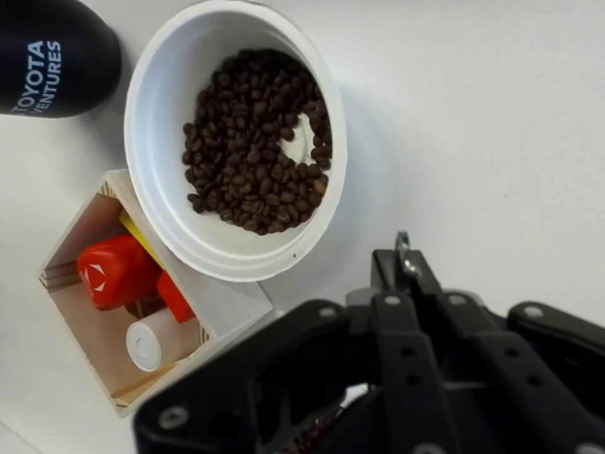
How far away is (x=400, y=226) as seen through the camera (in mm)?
276

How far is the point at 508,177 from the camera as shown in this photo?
9.50 inches

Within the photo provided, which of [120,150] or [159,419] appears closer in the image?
[159,419]

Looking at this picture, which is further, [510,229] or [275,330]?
[510,229]

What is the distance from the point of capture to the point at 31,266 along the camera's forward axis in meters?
0.487

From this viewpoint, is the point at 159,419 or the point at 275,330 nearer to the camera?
the point at 159,419

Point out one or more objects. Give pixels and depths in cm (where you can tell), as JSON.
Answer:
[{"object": "clear-lidded black tumbler", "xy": [50, 70]}, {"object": "lidless pale wooden box", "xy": [88, 335], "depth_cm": 36.9}, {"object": "white cylinder", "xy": [163, 341], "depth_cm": 33.3}]

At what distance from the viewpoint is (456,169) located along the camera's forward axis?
254 millimetres

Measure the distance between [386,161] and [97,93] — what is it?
226 mm

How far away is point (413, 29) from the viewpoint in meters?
0.252

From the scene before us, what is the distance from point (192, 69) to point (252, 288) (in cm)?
15.1

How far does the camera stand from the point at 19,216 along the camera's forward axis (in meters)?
0.481

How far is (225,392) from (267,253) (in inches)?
7.45

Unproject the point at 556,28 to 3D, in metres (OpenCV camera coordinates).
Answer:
(0.121, -0.095, 0.219)

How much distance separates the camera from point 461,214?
0.842 feet

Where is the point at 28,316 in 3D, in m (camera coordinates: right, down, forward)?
(-0.299, 0.098, 0.511)

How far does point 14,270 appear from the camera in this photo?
507mm

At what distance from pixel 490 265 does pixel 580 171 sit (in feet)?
0.215
